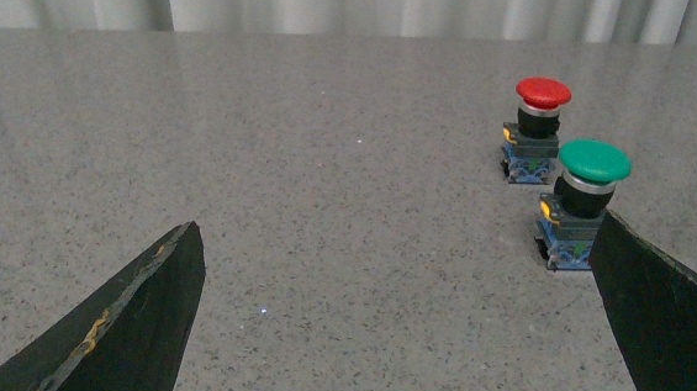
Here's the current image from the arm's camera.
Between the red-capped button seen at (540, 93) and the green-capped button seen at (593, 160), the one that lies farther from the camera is the red-capped button.
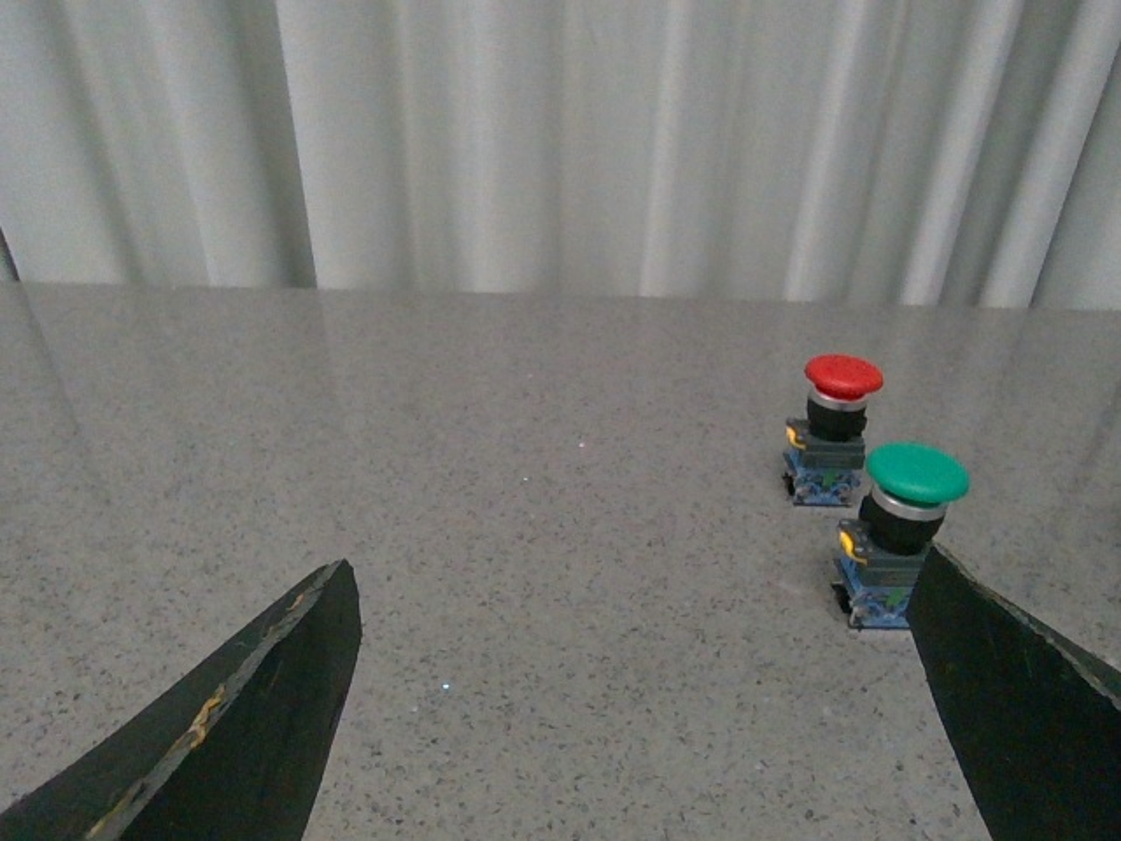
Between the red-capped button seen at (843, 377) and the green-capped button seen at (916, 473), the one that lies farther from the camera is the red-capped button.
